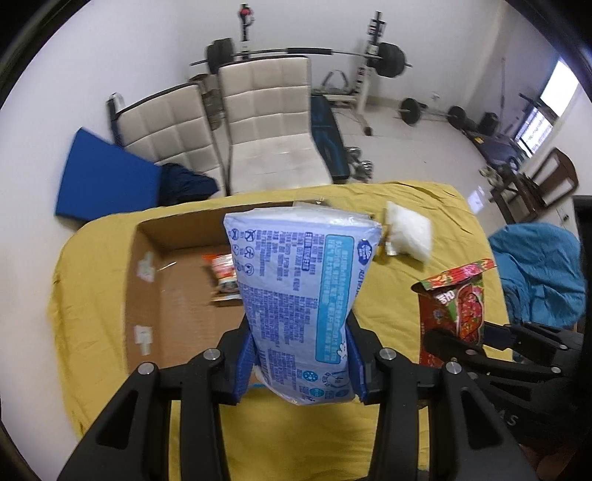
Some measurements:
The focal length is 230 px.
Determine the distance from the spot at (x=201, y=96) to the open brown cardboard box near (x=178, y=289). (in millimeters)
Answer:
736 mm.
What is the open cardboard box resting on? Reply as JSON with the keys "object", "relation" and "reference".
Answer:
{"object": "open cardboard box", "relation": "on", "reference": "cloth-covered table"}
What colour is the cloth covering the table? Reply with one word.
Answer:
Yellow
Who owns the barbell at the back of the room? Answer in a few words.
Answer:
Can't tell from the photo.
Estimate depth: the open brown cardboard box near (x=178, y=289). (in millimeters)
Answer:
382 mm.
